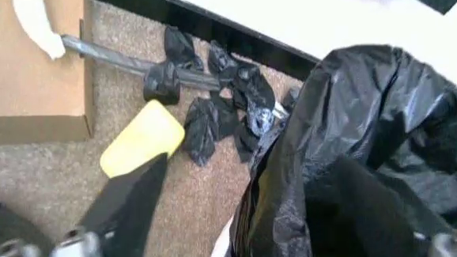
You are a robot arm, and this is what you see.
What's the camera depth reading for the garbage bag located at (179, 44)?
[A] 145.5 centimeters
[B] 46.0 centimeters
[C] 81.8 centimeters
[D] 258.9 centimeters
B
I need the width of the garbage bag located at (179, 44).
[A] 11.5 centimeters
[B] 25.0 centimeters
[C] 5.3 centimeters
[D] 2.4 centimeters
C
